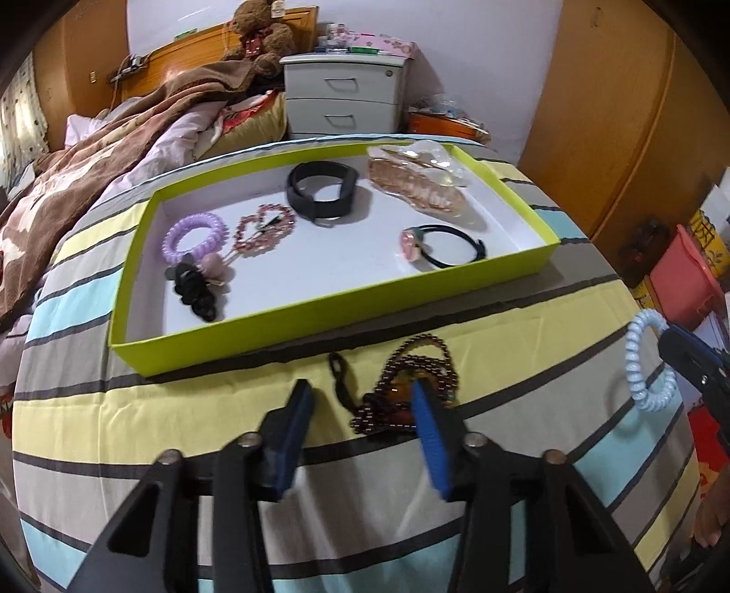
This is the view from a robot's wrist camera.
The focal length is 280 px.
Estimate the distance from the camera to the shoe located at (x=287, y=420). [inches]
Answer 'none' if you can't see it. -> none
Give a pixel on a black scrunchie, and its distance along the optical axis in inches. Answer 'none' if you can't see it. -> (x=195, y=288), 5.2 in
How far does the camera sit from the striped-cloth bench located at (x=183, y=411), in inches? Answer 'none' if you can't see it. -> about 4.4 in
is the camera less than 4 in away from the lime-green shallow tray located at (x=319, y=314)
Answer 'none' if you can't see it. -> no
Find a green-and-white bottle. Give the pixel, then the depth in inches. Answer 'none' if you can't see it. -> none
